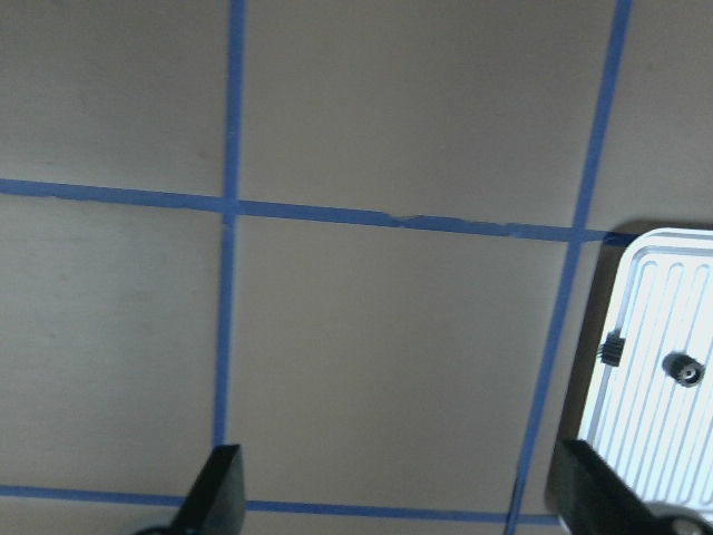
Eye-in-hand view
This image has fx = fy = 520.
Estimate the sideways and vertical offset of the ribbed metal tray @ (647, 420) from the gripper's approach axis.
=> 21.2 centimeters to the right, 8.8 centimeters down.
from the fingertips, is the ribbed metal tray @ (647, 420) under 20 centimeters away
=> Nope.
